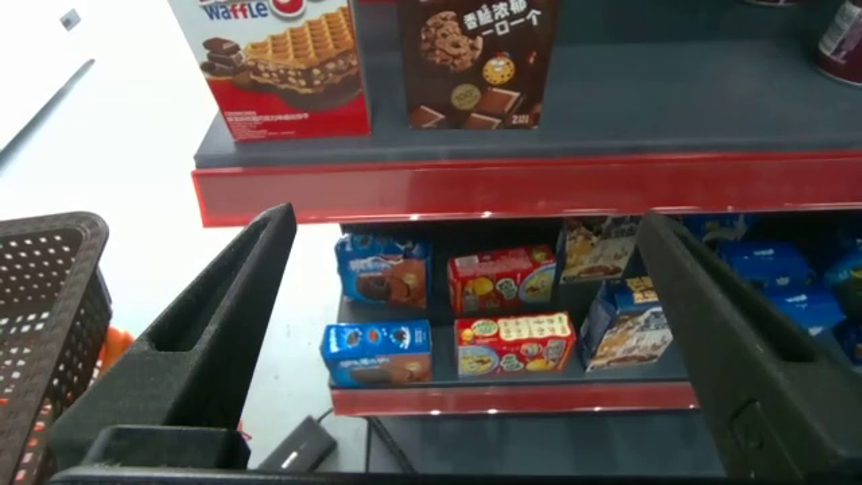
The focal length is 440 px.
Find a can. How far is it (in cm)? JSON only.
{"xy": [839, 51], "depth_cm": 31.7}
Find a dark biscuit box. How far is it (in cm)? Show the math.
Location: (477, 42)
Edge pixels: (404, 64), (548, 64)
Span in the image = 548 − 404 = 144 px
True span ≈ 8.1 cm
Depth = focal length × true span ÷ span in the image = 440 × 8.1 ÷ 144 = 24.8 cm
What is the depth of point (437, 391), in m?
0.56
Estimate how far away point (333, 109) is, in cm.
26.7
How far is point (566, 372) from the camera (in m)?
0.56
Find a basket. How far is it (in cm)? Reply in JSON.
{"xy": [51, 267], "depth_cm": 33.1}
